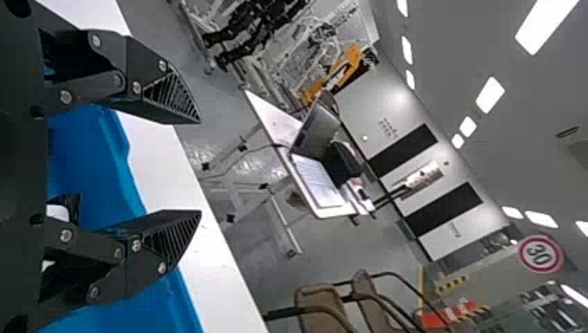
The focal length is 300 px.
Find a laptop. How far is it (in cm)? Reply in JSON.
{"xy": [321, 125], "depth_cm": 126.8}
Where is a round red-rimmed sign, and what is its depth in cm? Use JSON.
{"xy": [540, 250], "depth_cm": 380.1}
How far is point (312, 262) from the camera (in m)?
2.59
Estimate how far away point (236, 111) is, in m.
3.10
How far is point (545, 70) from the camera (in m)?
3.10
